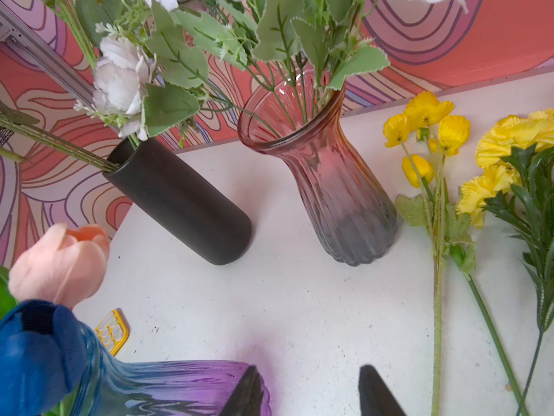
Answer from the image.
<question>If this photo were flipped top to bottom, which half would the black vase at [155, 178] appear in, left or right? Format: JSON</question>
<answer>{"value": "left"}</answer>
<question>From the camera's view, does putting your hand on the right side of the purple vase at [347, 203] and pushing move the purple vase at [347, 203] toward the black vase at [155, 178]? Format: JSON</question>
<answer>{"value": "yes"}</answer>
